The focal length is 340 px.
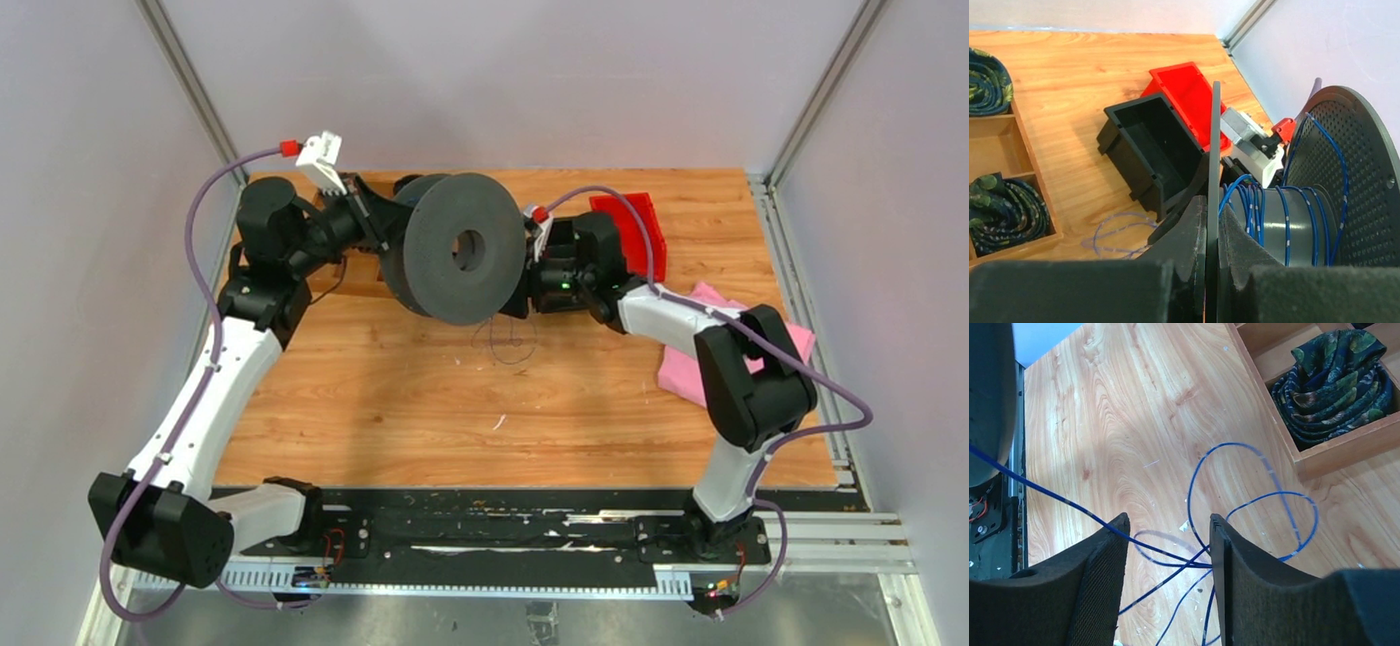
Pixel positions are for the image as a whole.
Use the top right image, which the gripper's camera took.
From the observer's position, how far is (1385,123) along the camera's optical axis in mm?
732

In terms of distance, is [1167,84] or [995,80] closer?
[995,80]

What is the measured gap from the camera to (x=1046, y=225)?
0.410m

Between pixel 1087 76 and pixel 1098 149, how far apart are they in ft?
0.499

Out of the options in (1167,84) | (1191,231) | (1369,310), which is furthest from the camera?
(1167,84)

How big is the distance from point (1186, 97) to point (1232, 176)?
38.9 cm

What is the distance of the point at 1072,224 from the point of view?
0.470 metres

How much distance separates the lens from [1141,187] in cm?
51.1

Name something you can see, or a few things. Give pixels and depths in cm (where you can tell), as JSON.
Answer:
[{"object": "black bin", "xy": [1144, 141]}, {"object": "red bin", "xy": [1185, 93], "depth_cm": 69.3}, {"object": "spool", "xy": [1352, 184], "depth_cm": 14.0}, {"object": "cables", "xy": [1255, 205]}]

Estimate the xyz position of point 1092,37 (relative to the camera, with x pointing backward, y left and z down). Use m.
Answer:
(-0.663, 0.176, -0.240)

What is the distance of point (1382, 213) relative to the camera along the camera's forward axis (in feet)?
0.379

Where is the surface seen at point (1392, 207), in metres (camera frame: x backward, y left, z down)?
(-0.109, -0.072, 0.016)

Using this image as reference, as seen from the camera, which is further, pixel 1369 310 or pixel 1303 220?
pixel 1303 220

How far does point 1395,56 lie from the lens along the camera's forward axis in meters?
0.686

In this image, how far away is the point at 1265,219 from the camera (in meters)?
0.160

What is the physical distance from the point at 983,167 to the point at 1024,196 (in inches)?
3.35

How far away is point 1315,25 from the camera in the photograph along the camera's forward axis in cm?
79.3

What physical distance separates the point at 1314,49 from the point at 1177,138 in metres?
0.475
